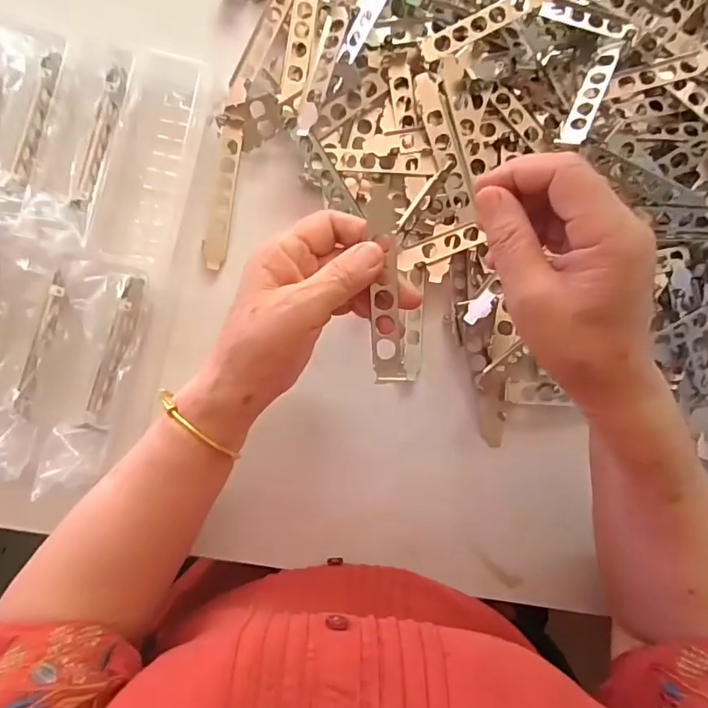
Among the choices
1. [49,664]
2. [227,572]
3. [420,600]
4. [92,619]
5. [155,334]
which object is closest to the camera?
[49,664]

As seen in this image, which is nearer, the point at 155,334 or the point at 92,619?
the point at 92,619

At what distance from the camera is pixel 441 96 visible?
379mm

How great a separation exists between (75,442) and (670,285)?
47.7 cm

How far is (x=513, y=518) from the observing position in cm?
40.5

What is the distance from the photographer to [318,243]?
0.301 metres

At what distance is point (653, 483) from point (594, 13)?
14.25 inches

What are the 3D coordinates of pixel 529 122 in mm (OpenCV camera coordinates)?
(142, -188, 396)

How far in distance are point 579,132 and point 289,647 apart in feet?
1.326

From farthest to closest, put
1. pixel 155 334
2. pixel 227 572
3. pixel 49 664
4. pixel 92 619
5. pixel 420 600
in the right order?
pixel 227 572, pixel 155 334, pixel 420 600, pixel 92 619, pixel 49 664

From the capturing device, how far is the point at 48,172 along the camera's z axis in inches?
14.89

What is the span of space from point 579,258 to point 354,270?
0.120 metres

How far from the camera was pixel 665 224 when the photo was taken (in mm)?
407

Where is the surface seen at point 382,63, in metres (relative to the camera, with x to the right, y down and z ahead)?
(0.023, -0.234, 0.390)

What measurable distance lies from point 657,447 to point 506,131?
25.9cm

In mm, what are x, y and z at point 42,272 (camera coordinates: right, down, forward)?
(-232, -61, 356)

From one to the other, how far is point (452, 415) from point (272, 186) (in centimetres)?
24.6

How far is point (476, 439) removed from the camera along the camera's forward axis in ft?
1.347

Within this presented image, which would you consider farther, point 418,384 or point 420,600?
point 418,384

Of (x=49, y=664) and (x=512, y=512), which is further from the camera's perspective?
(x=512, y=512)

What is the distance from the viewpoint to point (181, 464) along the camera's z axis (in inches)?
11.65

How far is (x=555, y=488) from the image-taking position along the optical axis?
0.395 meters

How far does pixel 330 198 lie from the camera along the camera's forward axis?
39.9 centimetres
